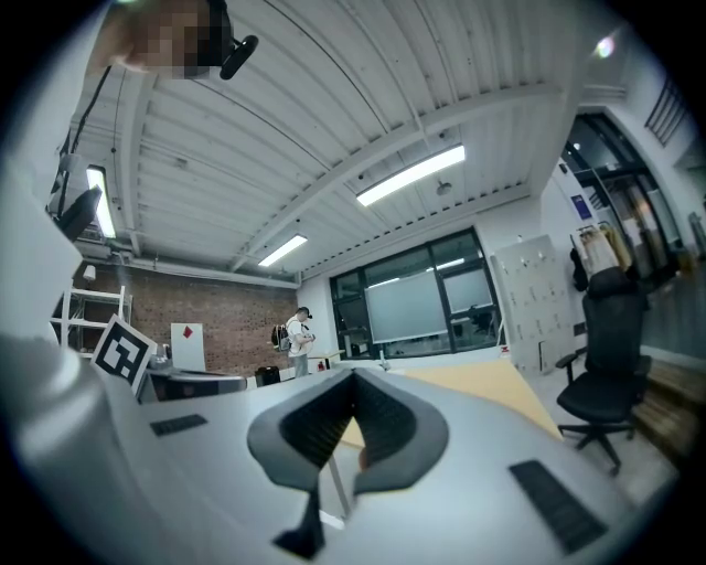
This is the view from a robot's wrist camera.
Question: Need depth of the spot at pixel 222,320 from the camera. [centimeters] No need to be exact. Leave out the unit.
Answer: 280

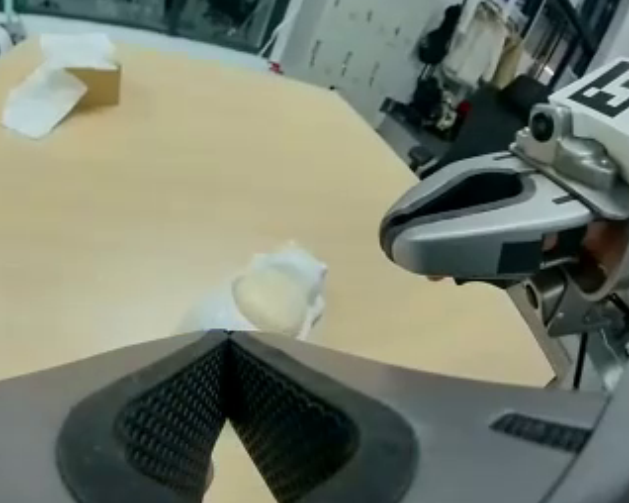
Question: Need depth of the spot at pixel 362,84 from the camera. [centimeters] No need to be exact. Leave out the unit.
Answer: 219

